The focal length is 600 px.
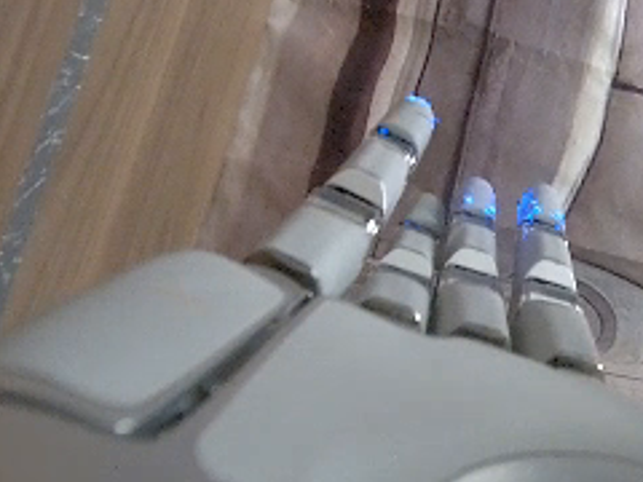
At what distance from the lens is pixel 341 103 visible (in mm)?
533

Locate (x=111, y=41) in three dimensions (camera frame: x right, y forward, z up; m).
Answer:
(-0.091, 0.328, 0.088)

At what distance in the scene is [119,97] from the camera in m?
0.35

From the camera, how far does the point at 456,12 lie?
0.51 m

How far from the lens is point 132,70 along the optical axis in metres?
0.36

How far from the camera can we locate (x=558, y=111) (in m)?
0.48

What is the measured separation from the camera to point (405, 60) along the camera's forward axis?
521 millimetres

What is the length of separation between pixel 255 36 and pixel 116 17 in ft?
0.76

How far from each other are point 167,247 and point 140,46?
16.3 centimetres

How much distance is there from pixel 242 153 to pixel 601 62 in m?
0.32

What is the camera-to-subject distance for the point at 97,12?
31.0 centimetres

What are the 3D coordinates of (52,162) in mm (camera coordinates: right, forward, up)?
(-107, 314, 33)

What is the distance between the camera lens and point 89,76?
0.32 m

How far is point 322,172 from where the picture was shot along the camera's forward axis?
53.2cm

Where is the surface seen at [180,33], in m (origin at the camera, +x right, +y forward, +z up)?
(-0.077, 0.403, 0.116)

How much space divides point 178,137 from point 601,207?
33.0cm
